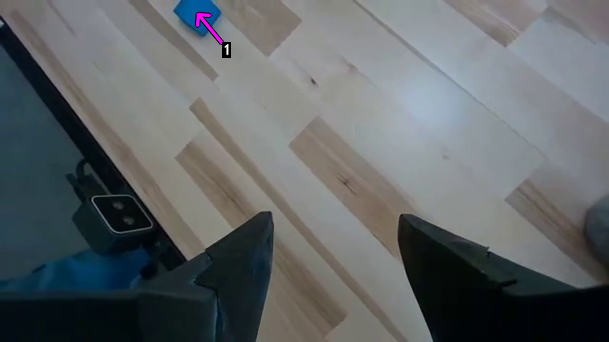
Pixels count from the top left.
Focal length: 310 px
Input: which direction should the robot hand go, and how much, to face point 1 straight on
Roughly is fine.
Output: left 11 cm, then up 9 cm
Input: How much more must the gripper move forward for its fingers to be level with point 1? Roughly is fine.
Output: 23 cm
